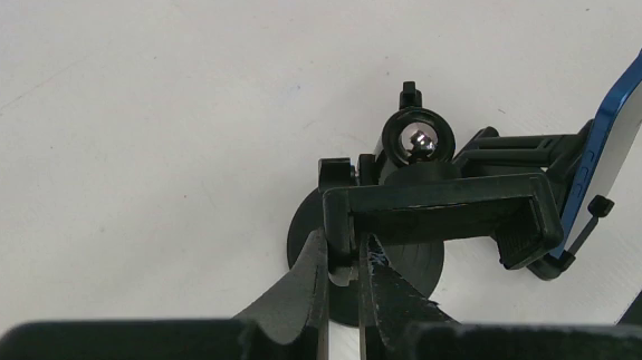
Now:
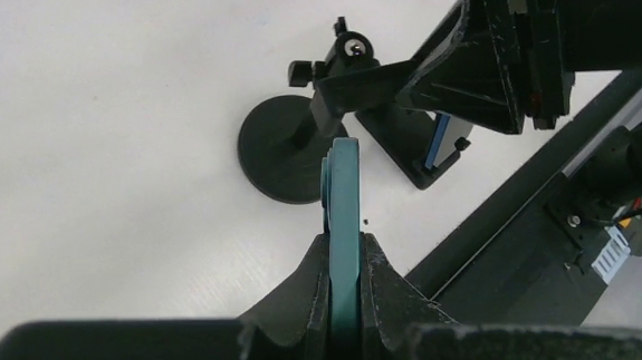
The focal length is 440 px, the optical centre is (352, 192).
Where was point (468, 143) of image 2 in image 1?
[610, 203]
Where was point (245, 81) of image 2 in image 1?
[283, 171]
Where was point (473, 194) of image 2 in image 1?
[630, 271]
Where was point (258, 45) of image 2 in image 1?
[295, 119]
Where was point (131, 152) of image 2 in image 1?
[150, 295]
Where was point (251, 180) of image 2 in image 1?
hidden
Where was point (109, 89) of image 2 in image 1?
[121, 216]
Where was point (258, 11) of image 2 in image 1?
[291, 76]
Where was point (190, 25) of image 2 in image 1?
[210, 112]
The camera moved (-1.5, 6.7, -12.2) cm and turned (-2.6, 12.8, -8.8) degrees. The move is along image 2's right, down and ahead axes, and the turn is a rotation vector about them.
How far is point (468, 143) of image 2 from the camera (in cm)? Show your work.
In image 1: (610, 203)
Lens distortion: small
Corrected for the turn = (610, 203) rotated by (2.6, -12.8, 8.8) degrees = (489, 211)
Shift in y = 211 − 143 = 68 px
Pixels from centre = 211 − 192 = 19 px
Depth = (focal length × move down − pixels from centre × move ahead) ÷ shift = (440 × 6.7 − 19 × (-12.2)) ÷ 68 = (2948 − (-231.8)) ÷ 68 = 3179.8 ÷ 68 = 46.8 cm
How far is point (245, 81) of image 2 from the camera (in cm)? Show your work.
In image 1: (283, 171)
Lens distortion: small
Corrected for the turn = (283, 171) rotated by (2.6, -12.8, 8.8) degrees = (183, 130)
Shift in x = 183 − 245 = -62 px
Pixels from centre = 183 − 352 = -169 px
Depth = (focal length × move right − pixels from centre × move ahead) ÷ shift = (440 × (-1.5) − (-169) × (-12.2)) ÷ (-62) = (-660 − 2061.8) ÷ (-62) = -2721.8 ÷ (-62) = 43.9 cm
